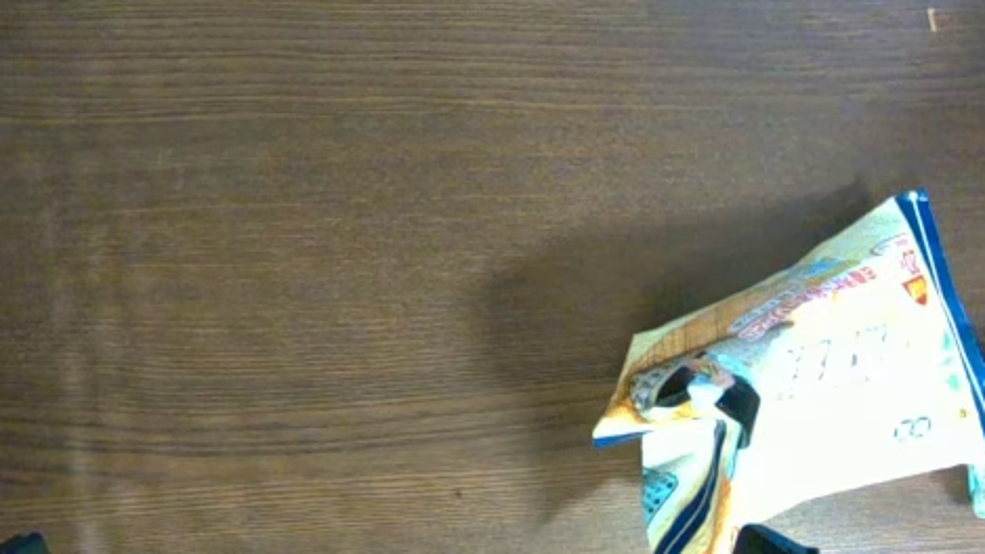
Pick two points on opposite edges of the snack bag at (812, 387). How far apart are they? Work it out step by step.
True span ≈ 16.7 cm
Edges: (644, 458), (968, 322)
Apparent span = √((968 - 644)² + (458 - 322)²) = 351 px
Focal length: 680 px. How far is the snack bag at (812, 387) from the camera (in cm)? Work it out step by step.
Depth = focal length · true span / apparent span = 680 · 16.7 / 351 = 32.4 cm
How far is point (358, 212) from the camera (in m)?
0.334
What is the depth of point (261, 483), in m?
0.316
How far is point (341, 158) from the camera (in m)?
0.337
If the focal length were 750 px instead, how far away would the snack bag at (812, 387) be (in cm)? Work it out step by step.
Depth = focal length · true span / apparent span = 750 · 16.7 / 351 = 35.7 cm
